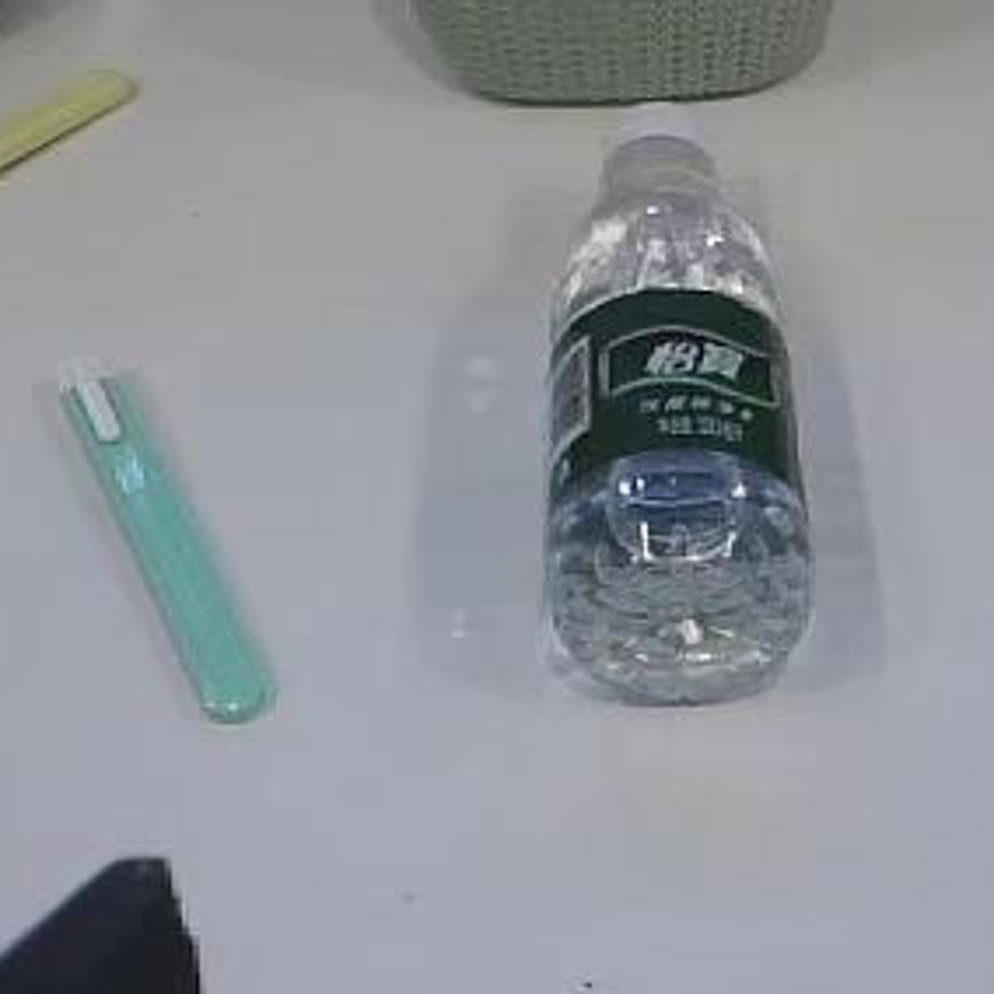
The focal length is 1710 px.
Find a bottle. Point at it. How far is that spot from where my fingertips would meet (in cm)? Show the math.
Where the fingertips would meet: at (638, 904), depth ~ 12.1 cm
Bottle: at (673, 414), depth ~ 38.1 cm
Ahead = object depth - fingertip depth = 38.1 - 12.1 = 26.0 cm
Right of the fingertips ~ 0.5 cm
Down from the fingertips ~ -5.4 cm
Straight-line distance = sqrt(ahead**2 + right**2 + down**2) = sqrt(26.0**2 + 0.5**2 + (-5.4)**2) = 26.6 cm
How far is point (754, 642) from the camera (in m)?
0.382
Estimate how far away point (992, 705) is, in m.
0.399
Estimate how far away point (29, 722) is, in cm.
40.6
